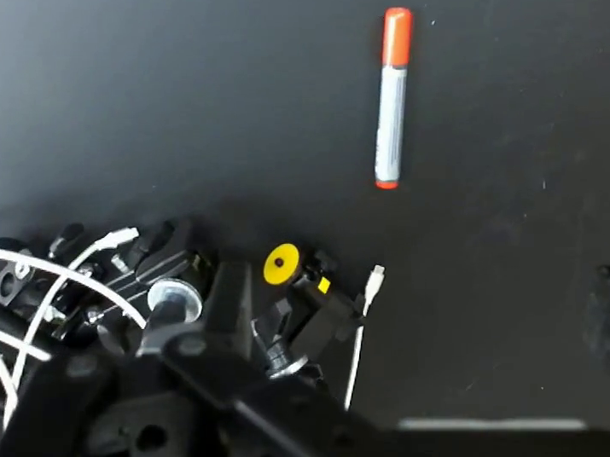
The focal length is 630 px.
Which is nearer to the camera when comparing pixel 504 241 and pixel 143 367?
pixel 143 367

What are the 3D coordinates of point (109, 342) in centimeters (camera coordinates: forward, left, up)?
(46.7, 14.5, -8.5)

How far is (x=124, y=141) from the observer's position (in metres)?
0.464

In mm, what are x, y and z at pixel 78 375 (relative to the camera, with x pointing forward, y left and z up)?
(105, 38, -24)

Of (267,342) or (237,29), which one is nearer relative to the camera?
(237,29)

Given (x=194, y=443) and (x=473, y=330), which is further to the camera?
(x=473, y=330)

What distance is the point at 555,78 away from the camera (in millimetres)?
460

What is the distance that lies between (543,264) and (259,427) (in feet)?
1.597

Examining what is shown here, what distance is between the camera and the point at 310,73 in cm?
44.9

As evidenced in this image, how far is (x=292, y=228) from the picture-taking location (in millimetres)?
502

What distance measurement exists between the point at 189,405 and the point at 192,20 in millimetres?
369

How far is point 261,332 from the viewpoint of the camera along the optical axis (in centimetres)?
49.3

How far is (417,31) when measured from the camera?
44.0 centimetres

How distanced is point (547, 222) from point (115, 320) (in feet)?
1.148

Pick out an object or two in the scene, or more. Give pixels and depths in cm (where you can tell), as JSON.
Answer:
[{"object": "red-capped marker", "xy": [392, 98], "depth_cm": 44.4}, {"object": "white cable", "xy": [357, 342]}]

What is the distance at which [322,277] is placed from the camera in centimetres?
49.8

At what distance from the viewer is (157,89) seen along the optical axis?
0.449 metres

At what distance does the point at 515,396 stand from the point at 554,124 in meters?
0.265
